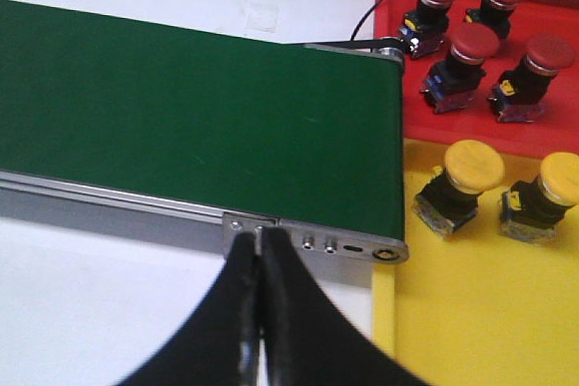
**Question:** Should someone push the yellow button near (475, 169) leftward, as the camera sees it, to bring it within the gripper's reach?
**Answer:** Yes

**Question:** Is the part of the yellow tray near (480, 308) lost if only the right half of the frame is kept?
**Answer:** No

